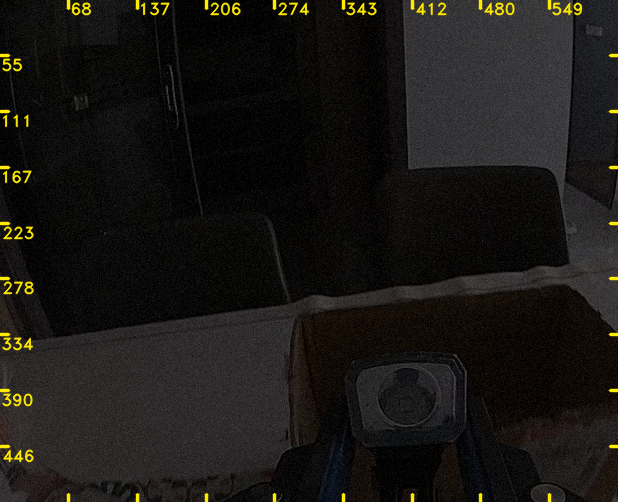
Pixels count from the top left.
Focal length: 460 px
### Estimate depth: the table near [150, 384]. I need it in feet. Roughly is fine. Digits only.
2

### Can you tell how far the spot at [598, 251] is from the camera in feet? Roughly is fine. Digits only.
7

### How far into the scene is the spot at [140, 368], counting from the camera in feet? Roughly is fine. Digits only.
2

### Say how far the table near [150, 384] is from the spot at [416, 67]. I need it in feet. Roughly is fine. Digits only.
4

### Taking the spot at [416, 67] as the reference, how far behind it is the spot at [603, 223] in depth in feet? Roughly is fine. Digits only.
4

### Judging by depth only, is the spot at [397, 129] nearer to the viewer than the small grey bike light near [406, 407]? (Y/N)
N.

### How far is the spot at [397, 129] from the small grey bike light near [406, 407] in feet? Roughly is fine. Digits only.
5

